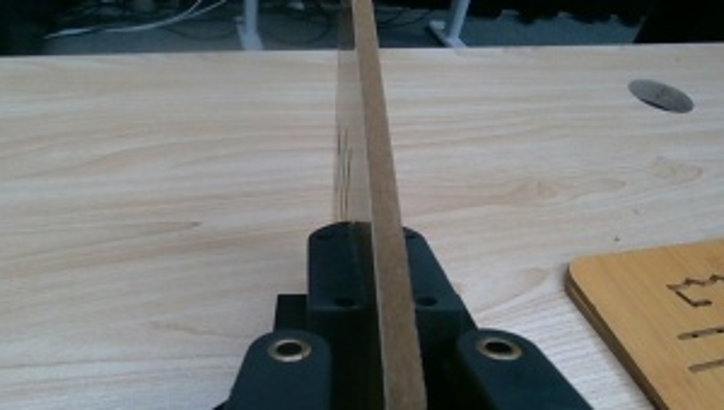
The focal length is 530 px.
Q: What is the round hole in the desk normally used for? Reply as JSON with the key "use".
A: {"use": "passing cables through the desk"}
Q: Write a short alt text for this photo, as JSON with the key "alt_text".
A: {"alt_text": "A black gripper holding a thin brown panel upright above a light wood desk, with a wooden board at the right edge."}
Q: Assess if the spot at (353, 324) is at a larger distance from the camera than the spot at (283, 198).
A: No
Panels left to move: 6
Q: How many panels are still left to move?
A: 6 panels
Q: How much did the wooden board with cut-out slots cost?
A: Can't tell from the photo.
